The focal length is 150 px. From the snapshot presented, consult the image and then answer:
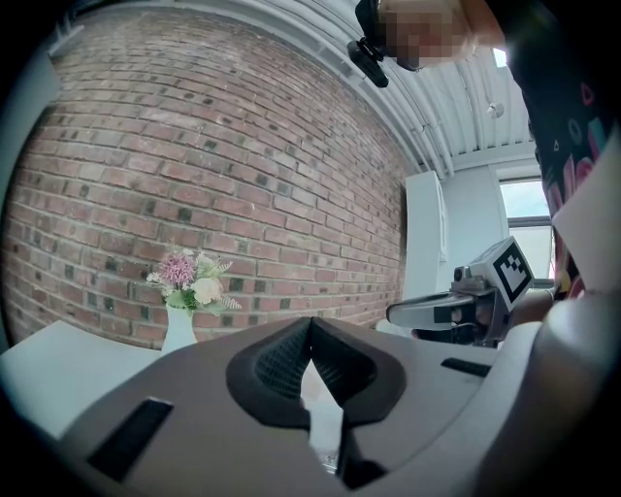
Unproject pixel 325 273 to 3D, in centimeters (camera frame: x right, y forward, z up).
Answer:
(7.3, 63.9, -12.1)

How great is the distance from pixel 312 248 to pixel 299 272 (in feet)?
0.38

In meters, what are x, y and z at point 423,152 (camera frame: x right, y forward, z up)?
(1.479, 1.424, 1.207)

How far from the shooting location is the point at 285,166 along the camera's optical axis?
0.53 meters

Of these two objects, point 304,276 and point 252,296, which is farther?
point 304,276

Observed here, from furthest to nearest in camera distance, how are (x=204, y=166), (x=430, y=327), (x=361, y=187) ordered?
(x=361, y=187) > (x=204, y=166) > (x=430, y=327)

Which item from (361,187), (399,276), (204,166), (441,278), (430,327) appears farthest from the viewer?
(441,278)

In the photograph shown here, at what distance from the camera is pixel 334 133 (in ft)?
2.30

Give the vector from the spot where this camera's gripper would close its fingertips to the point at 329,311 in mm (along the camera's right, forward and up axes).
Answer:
(88, 542, -253)

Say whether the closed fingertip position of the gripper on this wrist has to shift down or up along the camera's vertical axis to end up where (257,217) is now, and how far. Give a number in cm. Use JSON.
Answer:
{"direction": "up", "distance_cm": 14.7}

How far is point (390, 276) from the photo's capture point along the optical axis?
3.370ft

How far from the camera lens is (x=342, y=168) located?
72.2cm

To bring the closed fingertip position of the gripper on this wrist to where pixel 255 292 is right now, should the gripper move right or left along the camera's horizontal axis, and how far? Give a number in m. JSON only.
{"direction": "left", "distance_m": 0.186}

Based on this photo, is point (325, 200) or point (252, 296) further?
point (325, 200)

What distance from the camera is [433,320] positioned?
0.13 meters

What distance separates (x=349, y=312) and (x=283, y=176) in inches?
28.81

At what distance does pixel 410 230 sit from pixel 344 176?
0.76m

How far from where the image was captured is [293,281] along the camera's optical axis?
545mm

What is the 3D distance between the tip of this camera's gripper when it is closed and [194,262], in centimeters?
24.9

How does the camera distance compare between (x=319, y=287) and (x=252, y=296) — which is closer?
(x=252, y=296)

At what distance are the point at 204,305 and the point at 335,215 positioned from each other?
606 mm

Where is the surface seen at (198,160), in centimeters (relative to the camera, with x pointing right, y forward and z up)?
(-34.2, 35.3, 26.5)

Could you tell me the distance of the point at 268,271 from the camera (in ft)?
1.60

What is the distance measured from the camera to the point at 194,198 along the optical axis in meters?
0.36

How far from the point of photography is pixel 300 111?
572mm

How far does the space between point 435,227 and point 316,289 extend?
100.7 cm

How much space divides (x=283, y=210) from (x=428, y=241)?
106.9 cm
